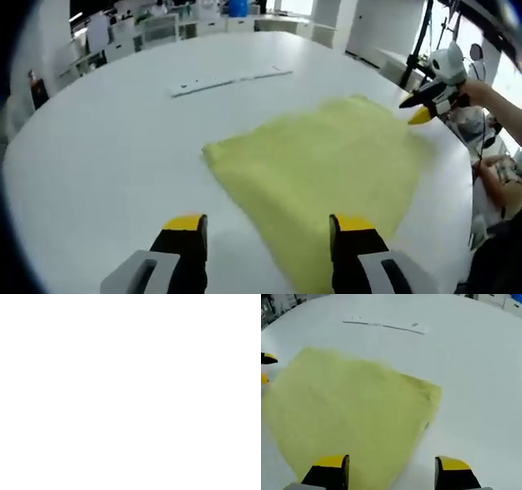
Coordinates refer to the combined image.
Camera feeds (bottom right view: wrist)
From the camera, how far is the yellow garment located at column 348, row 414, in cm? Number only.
18.1
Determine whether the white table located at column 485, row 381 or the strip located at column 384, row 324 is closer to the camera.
white table
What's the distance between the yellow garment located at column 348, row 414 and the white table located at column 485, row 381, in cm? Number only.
22.7
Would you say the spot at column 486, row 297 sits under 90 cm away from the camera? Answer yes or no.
No
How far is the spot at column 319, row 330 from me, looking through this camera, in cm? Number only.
39.8
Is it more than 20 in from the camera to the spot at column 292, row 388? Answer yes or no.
No
